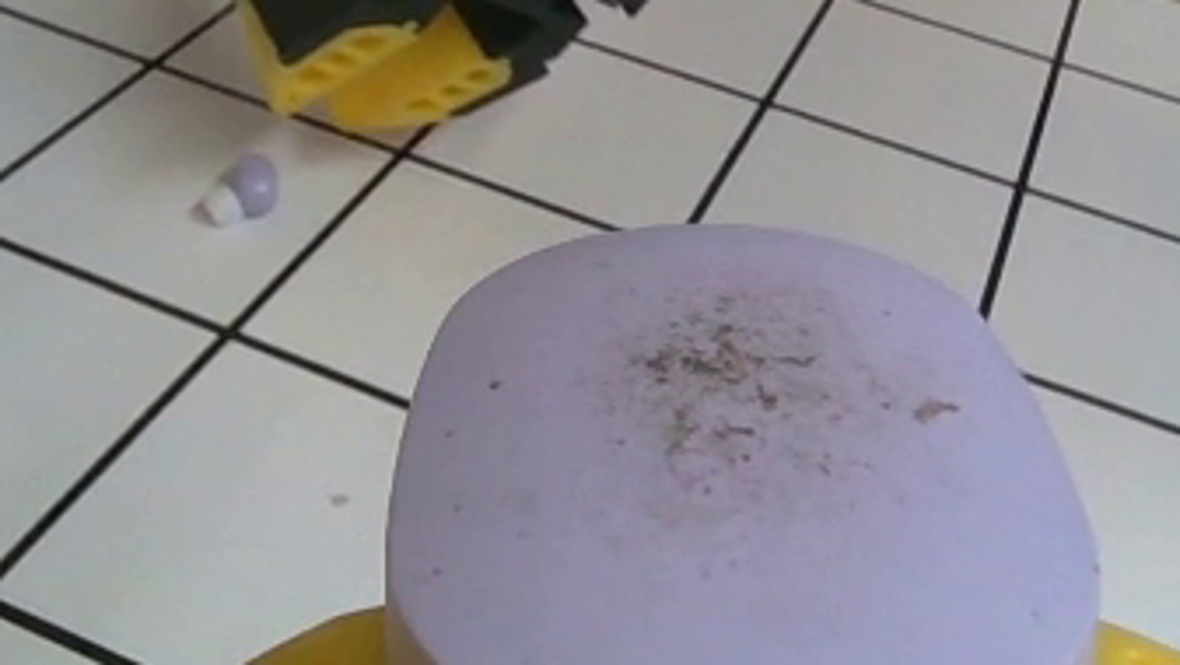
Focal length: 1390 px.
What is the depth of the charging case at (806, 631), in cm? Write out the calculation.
Actual size ≈ 3.4 cm
Edges: (386, 631), (1094, 631)
Apparent size = 1094 - 386 = 708 px
Distance from the camera = focal length · actual size / apparent size = 1390 · 3.4 / 708 = 6.7 cm
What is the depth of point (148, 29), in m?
0.508
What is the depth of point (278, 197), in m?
0.444
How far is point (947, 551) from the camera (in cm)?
7.0
